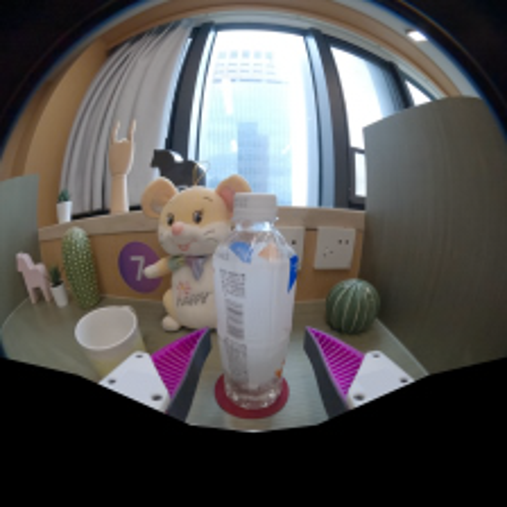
Pushing the green ball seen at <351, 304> over toward the plush toy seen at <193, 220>: left or right, camera view?
left

Does the green ball appear somewhere other than left of the photo's centre?
yes

Along the camera's left-right direction, which way would the plush toy have to move to get farther from the cup: right or left?
right

After a horizontal flip of the picture, would the bottle seen at <256, 270> sit further to the right or left than the cup?
left

